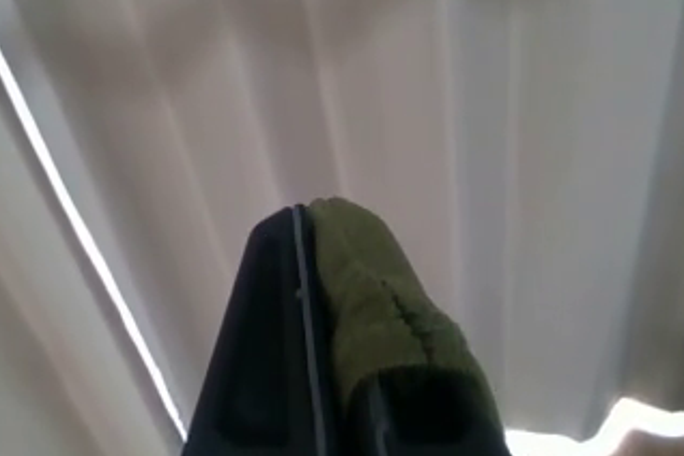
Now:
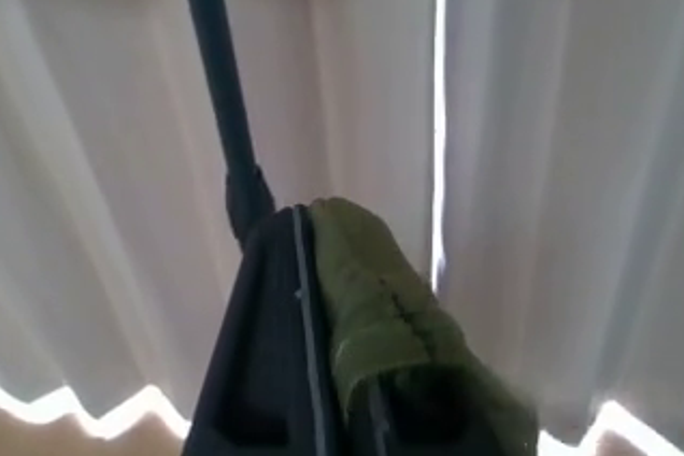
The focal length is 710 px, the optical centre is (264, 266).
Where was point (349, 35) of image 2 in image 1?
out of view
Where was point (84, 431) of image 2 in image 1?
out of view
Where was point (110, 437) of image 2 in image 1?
out of view
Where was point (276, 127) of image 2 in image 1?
out of view
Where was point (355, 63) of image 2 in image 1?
out of view
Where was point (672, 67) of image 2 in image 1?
[275, 151]
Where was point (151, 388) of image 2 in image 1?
out of view
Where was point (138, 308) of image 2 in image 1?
out of view
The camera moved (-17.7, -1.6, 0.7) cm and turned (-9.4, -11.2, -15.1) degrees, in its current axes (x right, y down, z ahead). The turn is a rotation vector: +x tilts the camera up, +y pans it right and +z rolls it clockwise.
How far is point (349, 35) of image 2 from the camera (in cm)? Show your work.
In image 1: out of view, so can't triangulate
Depth ≈ 67.4 cm
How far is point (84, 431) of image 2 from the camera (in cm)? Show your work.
In image 1: out of view, so can't triangulate
Depth ≈ 128.5 cm
